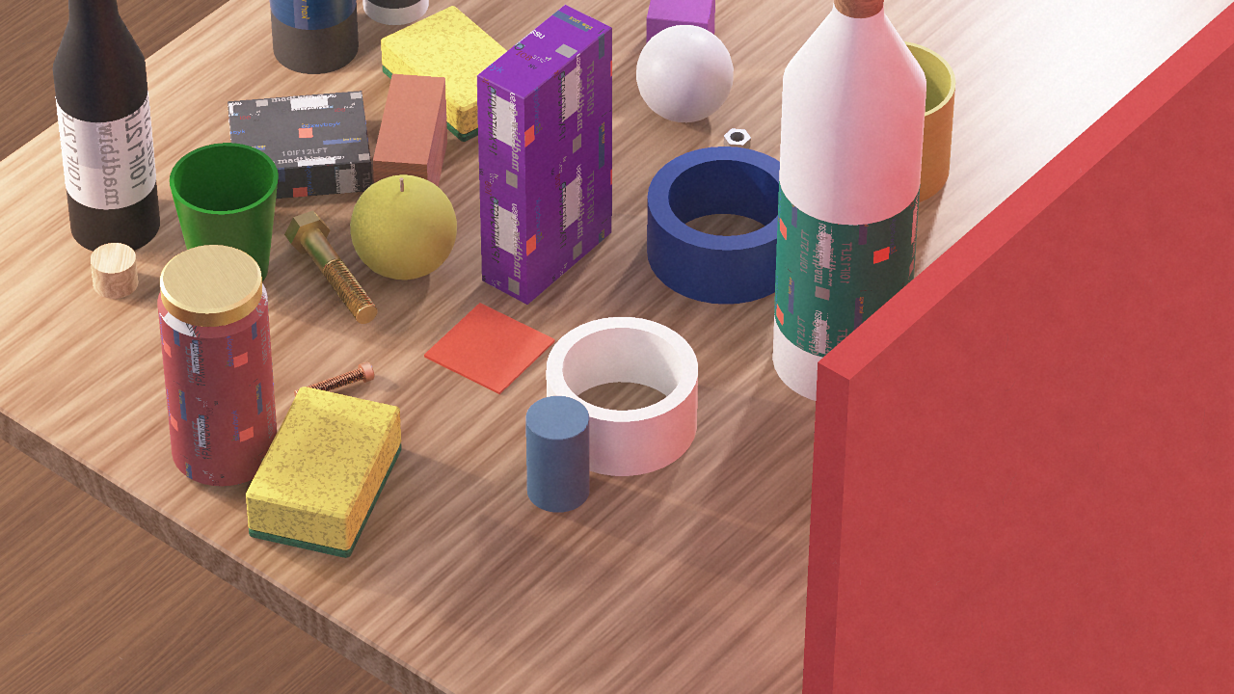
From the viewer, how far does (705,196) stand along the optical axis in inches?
114.85

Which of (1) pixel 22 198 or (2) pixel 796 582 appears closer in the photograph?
(2) pixel 796 582

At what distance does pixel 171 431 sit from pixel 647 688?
35.3cm

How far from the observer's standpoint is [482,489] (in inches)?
107.91

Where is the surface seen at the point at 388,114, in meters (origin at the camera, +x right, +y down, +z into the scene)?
(-0.153, -0.156, 2.916)

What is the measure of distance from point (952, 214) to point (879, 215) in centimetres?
25.0

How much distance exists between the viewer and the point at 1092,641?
8.545 ft

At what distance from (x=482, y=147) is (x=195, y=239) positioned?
7.90 inches

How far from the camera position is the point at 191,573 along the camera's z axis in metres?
3.934

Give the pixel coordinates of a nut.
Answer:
(737, 139)

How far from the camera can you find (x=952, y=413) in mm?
2291

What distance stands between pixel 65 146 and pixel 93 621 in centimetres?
110.8

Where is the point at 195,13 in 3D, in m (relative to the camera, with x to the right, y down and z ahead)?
(-0.437, -0.345, 4.515)

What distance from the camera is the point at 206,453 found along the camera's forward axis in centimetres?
271.5

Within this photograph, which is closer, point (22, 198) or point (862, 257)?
point (862, 257)

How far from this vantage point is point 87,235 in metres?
2.894

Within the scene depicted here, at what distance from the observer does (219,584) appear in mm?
3923
